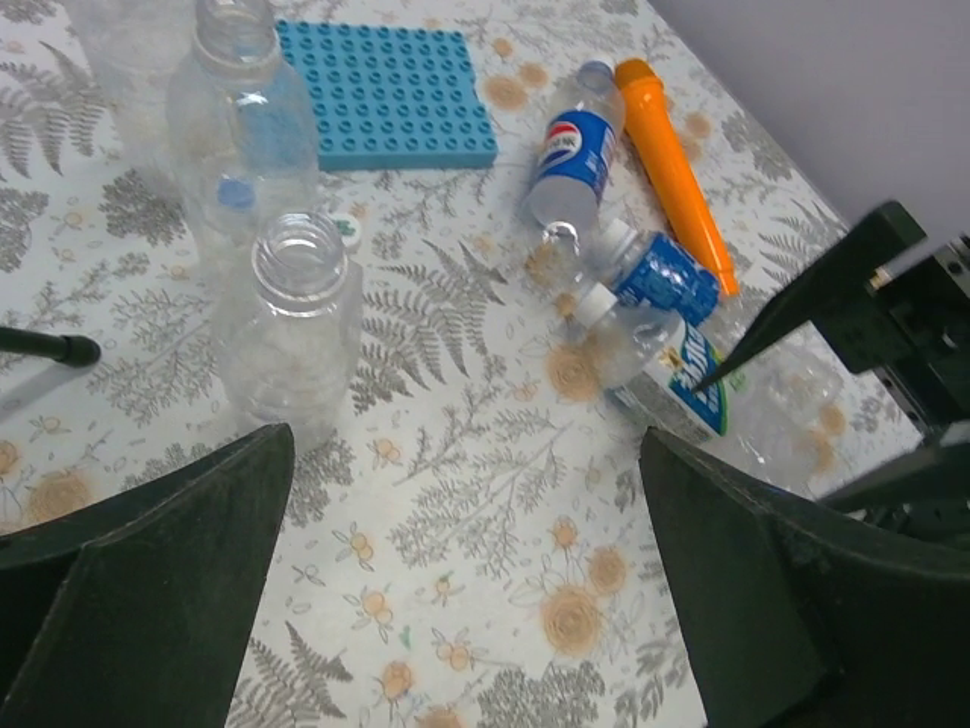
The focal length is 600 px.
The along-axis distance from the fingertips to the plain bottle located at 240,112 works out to 6.0 in.
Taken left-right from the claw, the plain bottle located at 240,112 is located 3.7 in left.
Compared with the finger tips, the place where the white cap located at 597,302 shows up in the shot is higher.
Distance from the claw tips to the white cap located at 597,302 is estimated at 11.4 in.
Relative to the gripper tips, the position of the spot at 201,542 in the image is lower.
